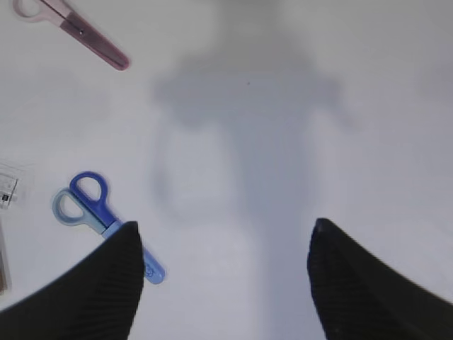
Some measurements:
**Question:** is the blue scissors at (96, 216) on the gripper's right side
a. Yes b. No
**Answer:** b

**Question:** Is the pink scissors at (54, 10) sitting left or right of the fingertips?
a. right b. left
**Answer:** b

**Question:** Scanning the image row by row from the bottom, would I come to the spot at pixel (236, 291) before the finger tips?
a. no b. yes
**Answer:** b

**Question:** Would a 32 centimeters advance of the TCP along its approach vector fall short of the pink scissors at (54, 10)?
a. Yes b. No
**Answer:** b

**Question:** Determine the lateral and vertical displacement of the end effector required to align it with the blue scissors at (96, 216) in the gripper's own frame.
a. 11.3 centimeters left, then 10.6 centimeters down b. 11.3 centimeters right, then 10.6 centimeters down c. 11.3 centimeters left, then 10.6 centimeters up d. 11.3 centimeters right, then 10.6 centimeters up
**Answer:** a

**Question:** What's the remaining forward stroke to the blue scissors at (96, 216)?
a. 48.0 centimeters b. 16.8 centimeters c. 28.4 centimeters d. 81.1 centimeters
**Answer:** b

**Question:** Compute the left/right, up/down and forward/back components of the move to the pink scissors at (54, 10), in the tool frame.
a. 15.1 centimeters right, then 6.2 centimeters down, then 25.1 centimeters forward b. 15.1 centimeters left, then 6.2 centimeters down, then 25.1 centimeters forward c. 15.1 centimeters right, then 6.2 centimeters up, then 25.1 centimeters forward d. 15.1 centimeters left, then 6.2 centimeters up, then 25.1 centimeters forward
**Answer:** d

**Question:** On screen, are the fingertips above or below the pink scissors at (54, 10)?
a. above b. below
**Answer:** b

